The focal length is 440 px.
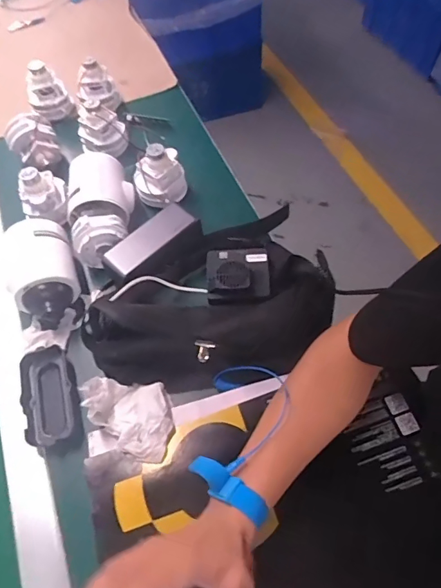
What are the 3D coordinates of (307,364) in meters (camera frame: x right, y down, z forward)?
(0.089, 0.072, 0.452)

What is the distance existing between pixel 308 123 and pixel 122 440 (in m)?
1.794

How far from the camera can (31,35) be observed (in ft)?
3.038

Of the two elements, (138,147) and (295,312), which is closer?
(295,312)

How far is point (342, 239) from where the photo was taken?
1.589 m

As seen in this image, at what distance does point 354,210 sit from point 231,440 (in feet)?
4.530

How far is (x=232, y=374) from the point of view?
0.492 meters

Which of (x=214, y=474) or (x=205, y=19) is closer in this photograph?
(x=214, y=474)

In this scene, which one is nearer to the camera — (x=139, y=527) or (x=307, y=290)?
(x=139, y=527)

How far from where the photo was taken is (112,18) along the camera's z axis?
36.83 inches

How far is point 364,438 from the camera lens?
460 mm

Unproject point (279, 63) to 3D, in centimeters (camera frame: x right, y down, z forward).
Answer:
(26.1, -102.4, 192.2)

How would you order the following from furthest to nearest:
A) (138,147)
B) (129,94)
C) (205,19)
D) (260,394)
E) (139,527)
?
(205,19) → (129,94) → (138,147) → (260,394) → (139,527)

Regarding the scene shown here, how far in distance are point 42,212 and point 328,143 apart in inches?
61.46

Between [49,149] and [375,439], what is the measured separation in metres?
0.611

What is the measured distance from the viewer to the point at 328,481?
44.6cm

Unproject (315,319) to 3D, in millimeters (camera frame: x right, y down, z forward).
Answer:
(109, 29, 507)

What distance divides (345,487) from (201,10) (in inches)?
64.14

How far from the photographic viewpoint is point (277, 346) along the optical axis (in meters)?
0.495

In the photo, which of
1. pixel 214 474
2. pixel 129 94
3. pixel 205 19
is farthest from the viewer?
pixel 205 19

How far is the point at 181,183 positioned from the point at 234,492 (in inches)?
17.18

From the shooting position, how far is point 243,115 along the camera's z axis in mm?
2023

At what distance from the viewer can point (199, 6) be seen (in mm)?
1520
